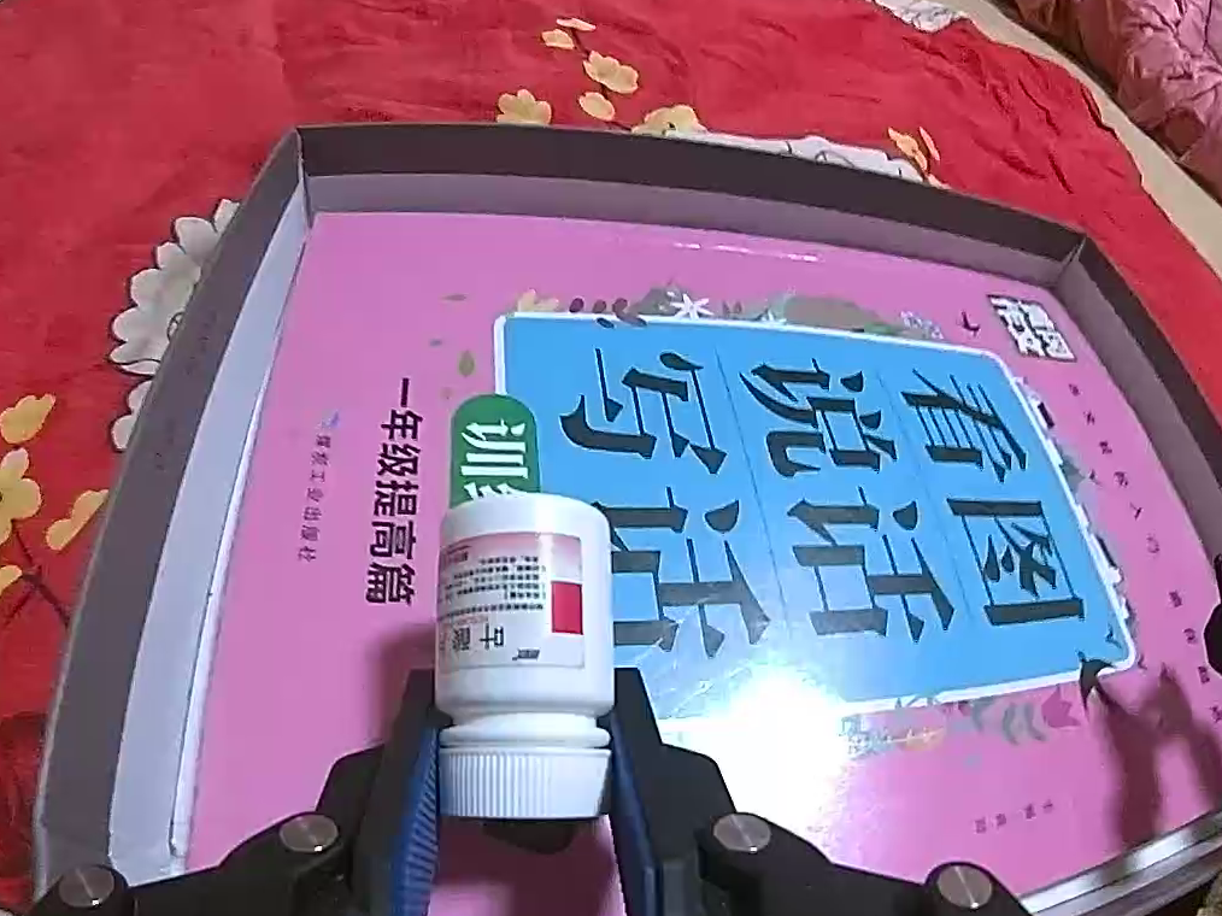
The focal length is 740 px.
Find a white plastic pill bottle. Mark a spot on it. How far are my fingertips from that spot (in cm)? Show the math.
Where the fingertips would meet: pixel (526, 694), depth ≈ 13.1 cm
White plastic pill bottle: pixel (523, 623), depth ≈ 9.9 cm
Ahead = object depth − fingertip depth = 9.9 − 13.1 = -3.2 cm
Right of the fingertips ≈ 0.0 cm
Down from the fingertips ≈ -1.8 cm
Straight-line distance = √(ahead² + right² + down²) = √((-3.2)² + 0.0² + (-1.8)²) = 3.7 cm
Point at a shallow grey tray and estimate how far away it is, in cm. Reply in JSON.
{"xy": [657, 159], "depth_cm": 21.5}
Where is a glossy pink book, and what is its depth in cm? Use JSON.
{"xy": [405, 333], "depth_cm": 18.9}
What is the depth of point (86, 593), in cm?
10.8
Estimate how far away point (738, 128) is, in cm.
26.4
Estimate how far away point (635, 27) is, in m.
0.289
